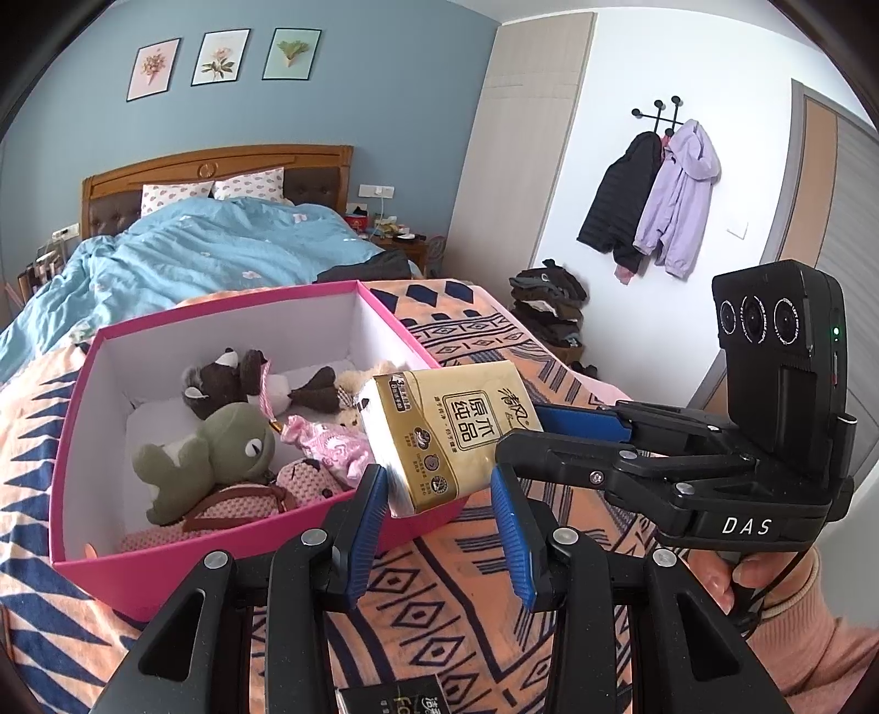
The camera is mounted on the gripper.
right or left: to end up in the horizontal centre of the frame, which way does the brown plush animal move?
Right.

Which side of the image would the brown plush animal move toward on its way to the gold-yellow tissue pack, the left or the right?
Right.

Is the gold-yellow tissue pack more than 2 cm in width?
Yep.

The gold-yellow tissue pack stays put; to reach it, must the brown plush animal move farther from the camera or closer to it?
Closer.

